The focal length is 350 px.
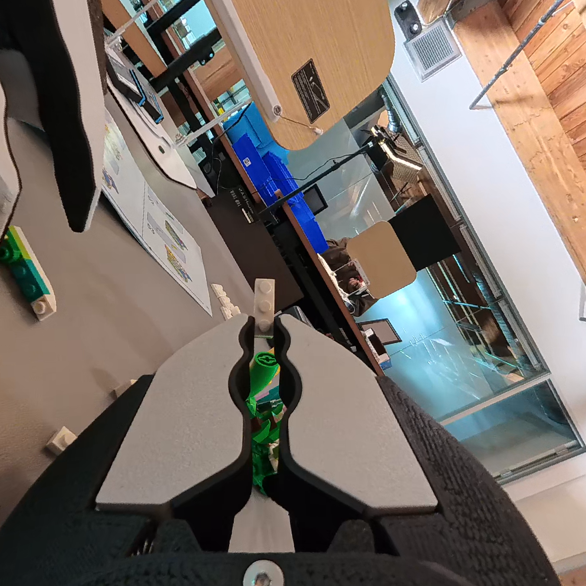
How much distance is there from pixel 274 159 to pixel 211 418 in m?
2.316

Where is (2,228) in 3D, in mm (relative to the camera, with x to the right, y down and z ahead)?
(-90, -19, 104)

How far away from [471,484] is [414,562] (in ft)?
0.078

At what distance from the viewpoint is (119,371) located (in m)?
0.160

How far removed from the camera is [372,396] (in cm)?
8.8

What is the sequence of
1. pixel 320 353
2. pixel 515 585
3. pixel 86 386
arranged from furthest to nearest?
pixel 86 386
pixel 320 353
pixel 515 585

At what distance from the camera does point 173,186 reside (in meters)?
0.467

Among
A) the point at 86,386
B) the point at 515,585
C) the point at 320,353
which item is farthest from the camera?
the point at 86,386

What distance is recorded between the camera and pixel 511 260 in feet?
12.700

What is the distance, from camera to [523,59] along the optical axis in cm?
374.6

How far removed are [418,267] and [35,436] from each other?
1.796m

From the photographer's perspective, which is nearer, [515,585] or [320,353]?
[515,585]

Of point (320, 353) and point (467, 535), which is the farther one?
point (320, 353)

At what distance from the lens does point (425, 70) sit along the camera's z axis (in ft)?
12.743

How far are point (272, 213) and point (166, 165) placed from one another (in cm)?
158.7

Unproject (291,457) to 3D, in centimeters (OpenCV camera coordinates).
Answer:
(-0.1, 3.5, 6.9)

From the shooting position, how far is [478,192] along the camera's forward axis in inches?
153.07

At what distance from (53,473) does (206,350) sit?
1.93 inches

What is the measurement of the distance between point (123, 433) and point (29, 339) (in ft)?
0.270

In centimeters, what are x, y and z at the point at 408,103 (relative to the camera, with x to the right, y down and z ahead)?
(112.7, -184.9, 393.0)

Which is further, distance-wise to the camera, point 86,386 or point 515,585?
point 86,386

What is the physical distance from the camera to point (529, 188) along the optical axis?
3835 millimetres

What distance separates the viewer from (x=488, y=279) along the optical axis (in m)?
4.010
